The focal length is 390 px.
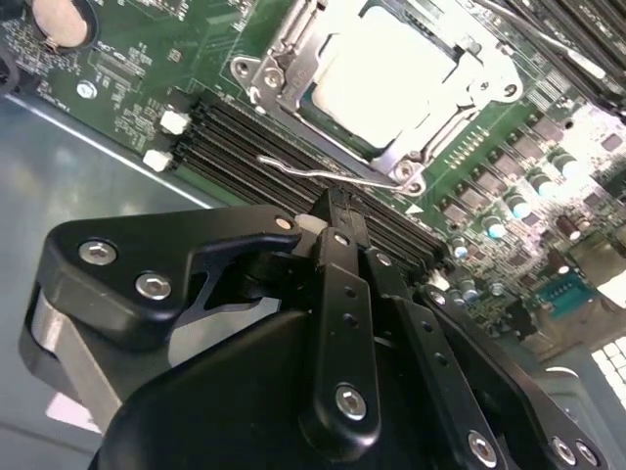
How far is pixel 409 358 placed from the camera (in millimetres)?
84

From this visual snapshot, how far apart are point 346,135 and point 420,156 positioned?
3.4cm

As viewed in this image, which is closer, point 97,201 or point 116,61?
point 116,61

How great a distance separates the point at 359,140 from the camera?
0.554 feet

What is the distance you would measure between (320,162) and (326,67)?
44 mm

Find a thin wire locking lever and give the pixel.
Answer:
(323, 173)

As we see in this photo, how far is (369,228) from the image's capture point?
198 mm

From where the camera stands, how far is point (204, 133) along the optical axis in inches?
6.74

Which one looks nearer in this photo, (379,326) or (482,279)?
(379,326)

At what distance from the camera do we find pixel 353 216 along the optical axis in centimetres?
14.4

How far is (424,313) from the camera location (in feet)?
0.326

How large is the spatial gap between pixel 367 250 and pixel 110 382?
3.38 inches

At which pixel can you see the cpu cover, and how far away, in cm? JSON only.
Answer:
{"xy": [290, 61], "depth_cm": 15.0}

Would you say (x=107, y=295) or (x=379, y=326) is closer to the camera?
(x=107, y=295)

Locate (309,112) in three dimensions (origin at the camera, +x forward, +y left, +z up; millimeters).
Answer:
(164, 1, 51)

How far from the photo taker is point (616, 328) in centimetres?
18.7

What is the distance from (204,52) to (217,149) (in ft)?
0.132

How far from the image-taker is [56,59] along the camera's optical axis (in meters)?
0.160

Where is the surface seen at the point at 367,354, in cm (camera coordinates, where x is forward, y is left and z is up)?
(7.4, -1.1, -2.3)
